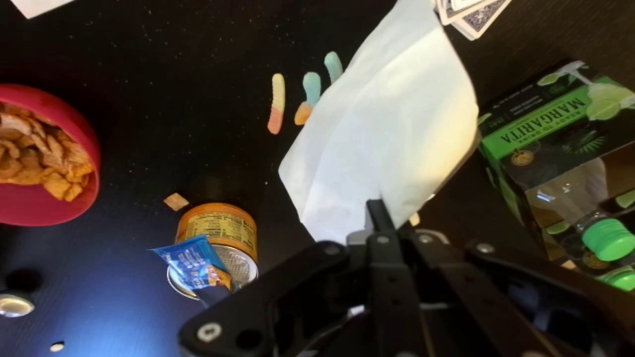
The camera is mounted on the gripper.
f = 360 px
[request] The napkin near column 387, row 124 — depth, in m?
[reply] About 0.163 m.
[request] Depth estimate for the tabletop near column 113, row 298, please. Measure in m.
[reply] 0.455 m, roughly.
[request] Depth check: is the point at column 441, row 324 in front of the snack bowl near column 34, row 211 from the camera's point of view? (yes/no)
[reply] yes
[request] I'd like the distance from the camera to the point at column 9, row 27. Measure in m.
[reply] I'd say 0.258 m.
